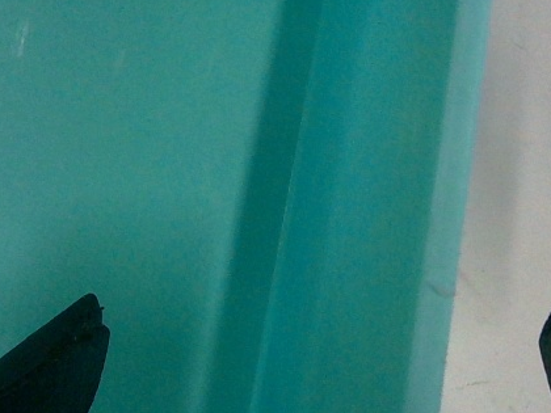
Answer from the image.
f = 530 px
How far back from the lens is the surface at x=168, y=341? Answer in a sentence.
I'd estimate 14.9 cm.
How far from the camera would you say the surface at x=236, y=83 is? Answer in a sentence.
I'd estimate 16.0 cm.
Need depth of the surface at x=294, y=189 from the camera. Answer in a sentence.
The surface at x=294, y=189 sits about 15.6 cm away.
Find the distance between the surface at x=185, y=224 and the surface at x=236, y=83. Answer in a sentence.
I'd say 4.6 cm.
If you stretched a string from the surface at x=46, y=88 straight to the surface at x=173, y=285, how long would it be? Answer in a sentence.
I get 6.9 cm.
